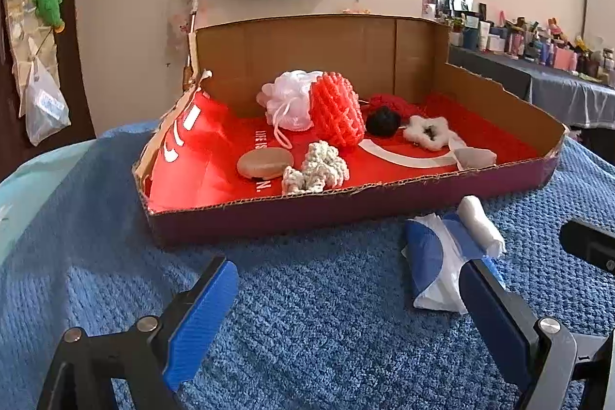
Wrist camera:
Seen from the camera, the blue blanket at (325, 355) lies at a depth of 13.2 centimetres.
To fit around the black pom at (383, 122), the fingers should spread 3.9 centimetres.
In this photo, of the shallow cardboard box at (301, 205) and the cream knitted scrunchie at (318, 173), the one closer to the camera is the shallow cardboard box.
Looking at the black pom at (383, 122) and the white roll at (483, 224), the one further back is the black pom.
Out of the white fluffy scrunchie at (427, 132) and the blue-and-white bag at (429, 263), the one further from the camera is the white fluffy scrunchie.
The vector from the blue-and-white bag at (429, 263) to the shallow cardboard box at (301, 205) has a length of 8.6 centimetres.
